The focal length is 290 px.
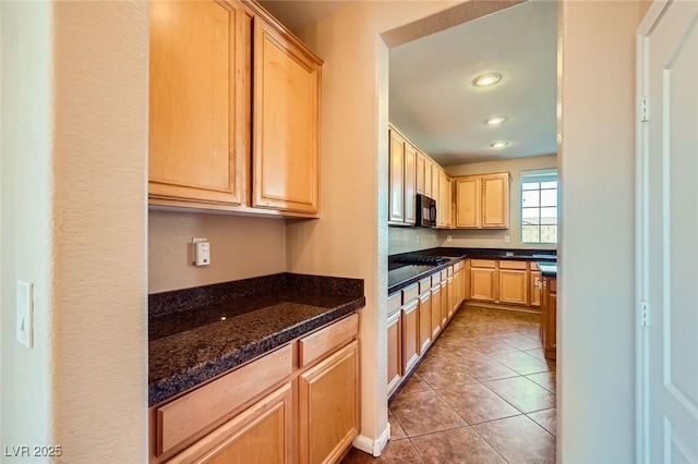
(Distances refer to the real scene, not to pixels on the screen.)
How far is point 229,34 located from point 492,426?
8.79 ft

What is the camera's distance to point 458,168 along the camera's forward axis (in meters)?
5.63

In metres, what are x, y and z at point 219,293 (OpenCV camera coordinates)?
(-0.68, 0.33, 1.53)

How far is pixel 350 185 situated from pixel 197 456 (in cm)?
134

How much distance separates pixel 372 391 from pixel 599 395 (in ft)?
3.41

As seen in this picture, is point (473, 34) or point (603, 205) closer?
point (603, 205)

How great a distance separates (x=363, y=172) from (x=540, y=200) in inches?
188

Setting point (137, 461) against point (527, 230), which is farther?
point (527, 230)

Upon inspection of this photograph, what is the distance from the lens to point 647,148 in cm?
106

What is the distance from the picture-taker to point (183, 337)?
3.34ft

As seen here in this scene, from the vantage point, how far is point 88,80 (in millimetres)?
515

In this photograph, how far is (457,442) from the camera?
5.83 feet

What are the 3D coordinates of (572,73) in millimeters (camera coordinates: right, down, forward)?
(905, -644, 1180)

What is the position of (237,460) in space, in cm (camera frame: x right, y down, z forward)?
(-37, 76, 97)

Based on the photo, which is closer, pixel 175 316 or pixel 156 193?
pixel 156 193

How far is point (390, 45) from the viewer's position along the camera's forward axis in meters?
1.71

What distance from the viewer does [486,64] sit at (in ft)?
7.55

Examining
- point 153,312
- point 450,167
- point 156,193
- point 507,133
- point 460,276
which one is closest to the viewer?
point 156,193

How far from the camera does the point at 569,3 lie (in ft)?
3.88

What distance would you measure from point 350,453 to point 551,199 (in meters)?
5.20

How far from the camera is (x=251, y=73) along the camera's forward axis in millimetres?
1358

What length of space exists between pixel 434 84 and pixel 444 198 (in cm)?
257

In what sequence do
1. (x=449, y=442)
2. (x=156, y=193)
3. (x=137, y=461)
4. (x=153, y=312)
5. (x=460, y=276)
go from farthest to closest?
(x=460, y=276), (x=449, y=442), (x=153, y=312), (x=156, y=193), (x=137, y=461)
